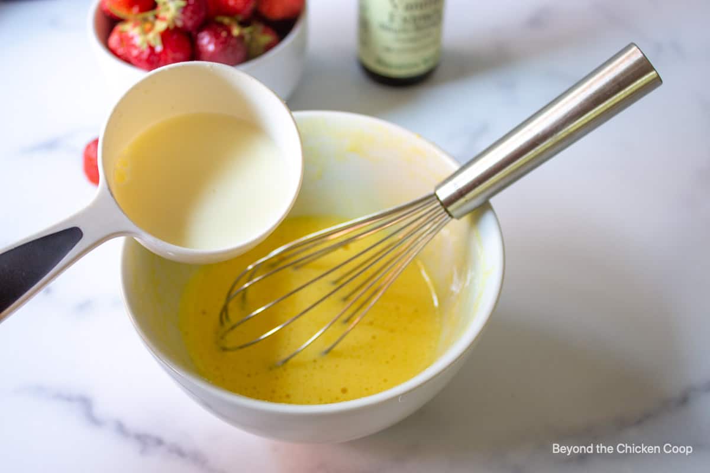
Prompt: Along its longest axis, how long is the stainless steel whisk handle at 550,130? [centimeters] A rough figure will do. Number only.
Response: 9

Prompt: Who's closer to the camera, the bowl rim at 378,397 or the red strawberry at 149,45?
Response: bowl rim

Prompt: Please estimate the real-world length of the yellow egg yolk mixture at 307,372, taking its longest visible dimension. [centimeters] A rough figure will do. Number only.
Response: 11

Prompt: Along its longest axis, how long is the red strawberry at 149,45? [centimeters] A rough figure will do. Number only.
Response: 4

